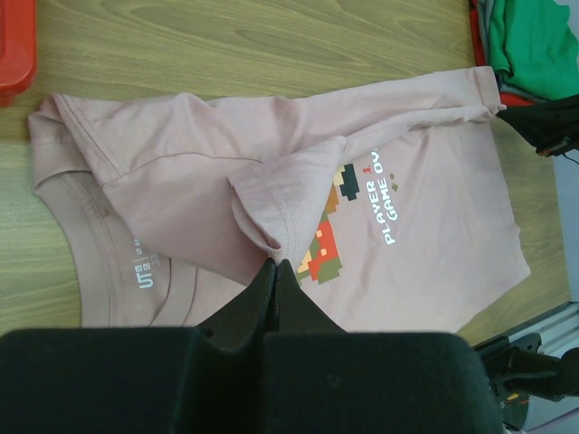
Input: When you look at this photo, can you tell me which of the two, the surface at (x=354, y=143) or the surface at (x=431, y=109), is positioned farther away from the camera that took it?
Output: surface at (x=431, y=109)
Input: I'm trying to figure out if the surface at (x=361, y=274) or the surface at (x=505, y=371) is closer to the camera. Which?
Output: surface at (x=361, y=274)
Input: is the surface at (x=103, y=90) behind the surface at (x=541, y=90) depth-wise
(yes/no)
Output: no
